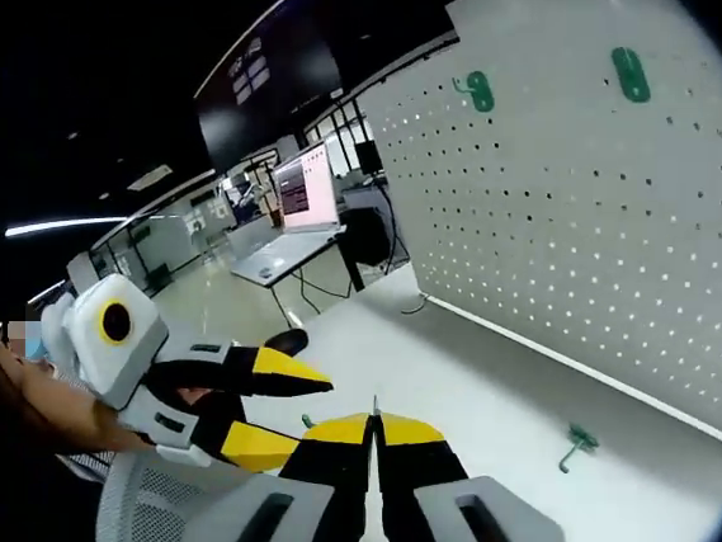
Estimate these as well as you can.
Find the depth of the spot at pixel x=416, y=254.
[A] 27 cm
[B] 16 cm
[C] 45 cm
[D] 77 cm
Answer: C
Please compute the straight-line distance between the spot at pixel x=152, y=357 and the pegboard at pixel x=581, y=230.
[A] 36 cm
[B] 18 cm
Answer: A
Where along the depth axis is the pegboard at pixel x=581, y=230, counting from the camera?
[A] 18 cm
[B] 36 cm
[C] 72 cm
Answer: A
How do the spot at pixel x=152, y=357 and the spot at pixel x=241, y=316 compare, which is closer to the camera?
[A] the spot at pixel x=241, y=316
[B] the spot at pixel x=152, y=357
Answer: B
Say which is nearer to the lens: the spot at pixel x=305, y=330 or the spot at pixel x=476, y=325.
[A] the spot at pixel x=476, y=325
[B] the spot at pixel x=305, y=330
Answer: A
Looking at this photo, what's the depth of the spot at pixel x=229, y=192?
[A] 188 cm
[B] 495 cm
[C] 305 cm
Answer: B
